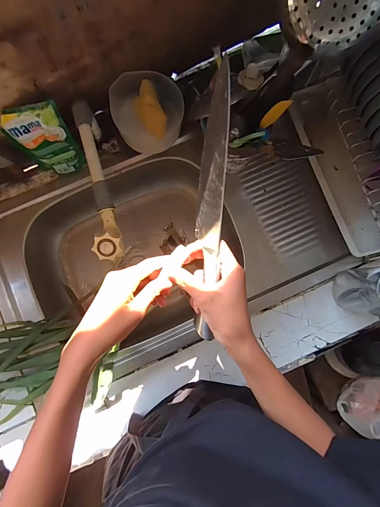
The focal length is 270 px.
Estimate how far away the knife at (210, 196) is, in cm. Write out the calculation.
Edge pixels: (224, 54), (204, 340)
Real size parallel to the image plane ~ 34.3 cm
Size in the image = sqrt((224 - 204)**2 + (340 - 54)**2) = 287 px
Distance from the camera = focal length * real size / size in the image = 270 * 34.3 / 287 = 32.3 cm
